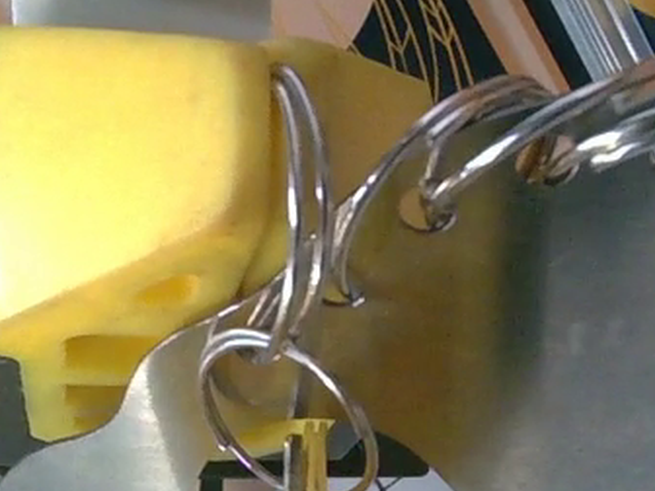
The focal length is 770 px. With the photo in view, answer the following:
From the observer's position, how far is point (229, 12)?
14.6 cm

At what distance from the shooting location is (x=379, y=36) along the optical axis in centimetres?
70.8

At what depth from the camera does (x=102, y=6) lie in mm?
138

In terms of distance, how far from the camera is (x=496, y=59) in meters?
0.734

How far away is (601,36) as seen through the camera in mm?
730

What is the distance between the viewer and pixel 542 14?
737 mm

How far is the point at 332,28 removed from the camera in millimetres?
698

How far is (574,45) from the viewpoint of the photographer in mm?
748

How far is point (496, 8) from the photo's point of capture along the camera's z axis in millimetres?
727
